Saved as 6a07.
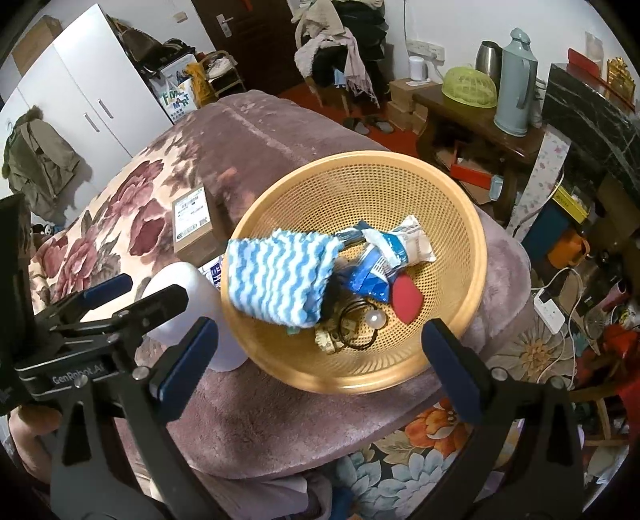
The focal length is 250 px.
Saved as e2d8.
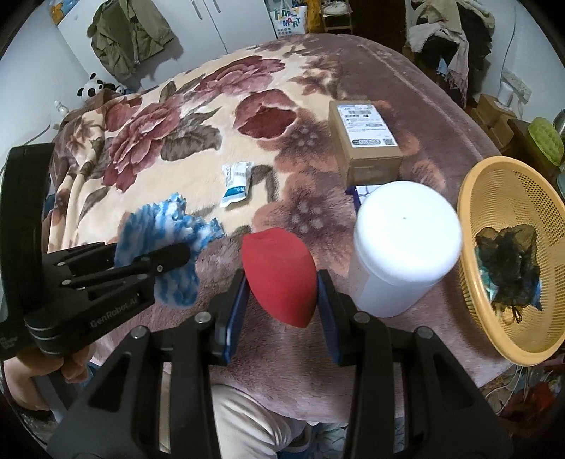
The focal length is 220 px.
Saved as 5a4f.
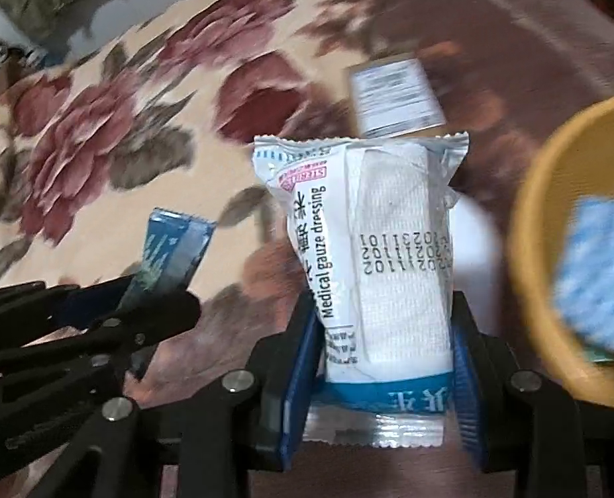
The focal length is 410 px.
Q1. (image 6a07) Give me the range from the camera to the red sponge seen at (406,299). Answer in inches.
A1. 10

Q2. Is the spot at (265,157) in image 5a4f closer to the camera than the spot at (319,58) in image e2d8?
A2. Yes

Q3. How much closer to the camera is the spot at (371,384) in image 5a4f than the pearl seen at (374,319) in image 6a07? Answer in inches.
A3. 7

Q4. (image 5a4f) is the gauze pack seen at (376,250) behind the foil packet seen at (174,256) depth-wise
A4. No

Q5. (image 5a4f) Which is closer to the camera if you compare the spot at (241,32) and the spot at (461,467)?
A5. spot at (461,467)

